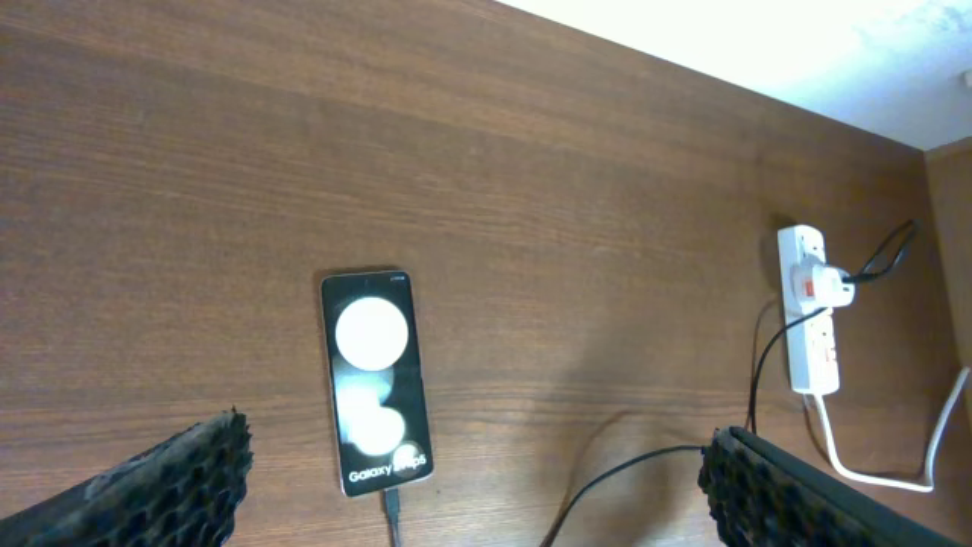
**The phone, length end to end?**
0.166 m

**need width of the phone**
0.069 m

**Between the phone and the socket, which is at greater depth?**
The socket

